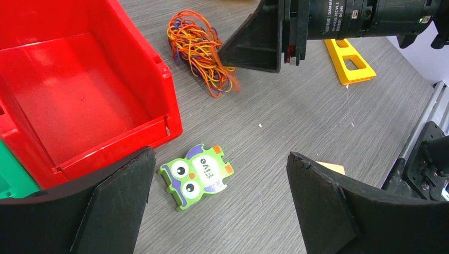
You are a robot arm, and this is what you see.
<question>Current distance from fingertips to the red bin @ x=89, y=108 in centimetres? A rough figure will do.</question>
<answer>Roughly 17cm.</answer>
